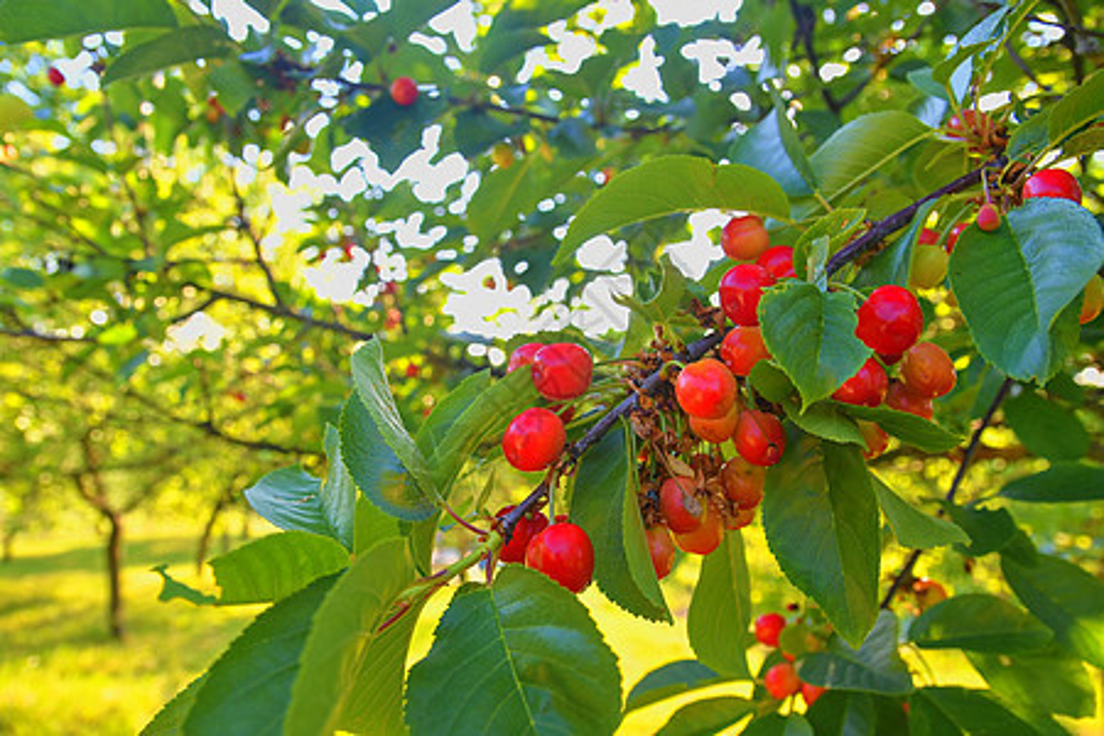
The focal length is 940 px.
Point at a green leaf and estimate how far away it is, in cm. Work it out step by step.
Location: (673, 197)
Edges: (572, 222), (774, 180)
Apparent size = sqrt((774 - 572)^2 + (222 - 180)^2) = 206 px
Real size ≈ 6.6 cm
Depth = focal length * real size / apparent size = 940 * 6.6 / 206 = 30.1 cm
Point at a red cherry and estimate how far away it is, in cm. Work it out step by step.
Location: (563, 555)
Edges: (536, 536), (590, 577)
Apparent size = sqrt((590 - 536)^2 + (577 - 536)^2) = 68 px
Real size ≈ 1.9 cm
Depth = focal length * real size / apparent size = 940 * 1.9 / 68 = 26.3 cm
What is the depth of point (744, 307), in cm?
27.6
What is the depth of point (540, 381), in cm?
28.1
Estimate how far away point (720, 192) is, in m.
0.303
